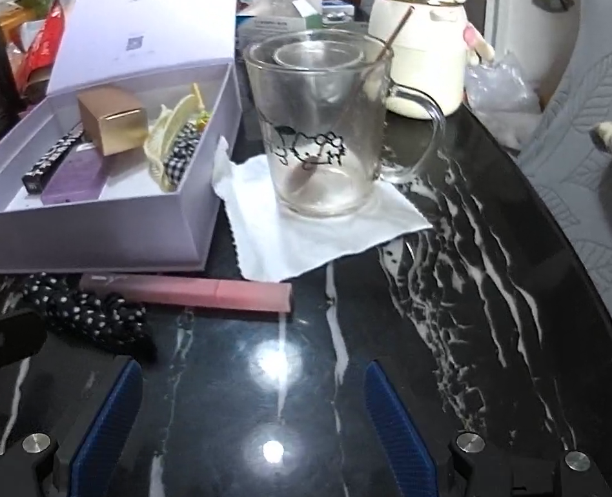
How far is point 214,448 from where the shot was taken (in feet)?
0.519

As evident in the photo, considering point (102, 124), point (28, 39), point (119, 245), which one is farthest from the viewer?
point (28, 39)

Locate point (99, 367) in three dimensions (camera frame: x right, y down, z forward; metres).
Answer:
(-0.110, 0.065, 0.187)

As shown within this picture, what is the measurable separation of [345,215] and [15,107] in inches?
17.52

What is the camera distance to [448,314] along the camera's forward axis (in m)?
0.207

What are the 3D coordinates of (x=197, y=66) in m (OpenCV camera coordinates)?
(-0.101, -0.178, 0.349)

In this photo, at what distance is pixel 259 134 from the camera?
353mm

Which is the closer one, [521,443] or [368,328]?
[521,443]

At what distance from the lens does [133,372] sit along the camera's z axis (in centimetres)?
10.5

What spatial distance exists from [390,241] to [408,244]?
1.2 cm

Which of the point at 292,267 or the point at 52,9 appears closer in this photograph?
the point at 292,267

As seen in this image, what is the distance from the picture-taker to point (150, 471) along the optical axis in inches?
5.85

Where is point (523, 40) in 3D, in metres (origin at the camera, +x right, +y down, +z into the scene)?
(1.118, -1.019, 1.568)

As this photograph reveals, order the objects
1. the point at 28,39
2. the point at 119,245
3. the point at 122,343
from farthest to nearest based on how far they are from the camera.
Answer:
the point at 28,39, the point at 119,245, the point at 122,343

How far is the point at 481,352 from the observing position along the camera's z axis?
0.189 metres

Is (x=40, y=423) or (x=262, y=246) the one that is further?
(x=262, y=246)

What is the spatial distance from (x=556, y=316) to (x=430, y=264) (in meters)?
0.087

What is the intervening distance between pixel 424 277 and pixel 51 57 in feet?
1.531

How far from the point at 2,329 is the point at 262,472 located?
0.119m

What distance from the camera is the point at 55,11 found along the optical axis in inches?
15.38

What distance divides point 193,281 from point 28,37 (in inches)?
22.86

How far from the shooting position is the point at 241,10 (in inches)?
18.69

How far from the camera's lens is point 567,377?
0.173 meters
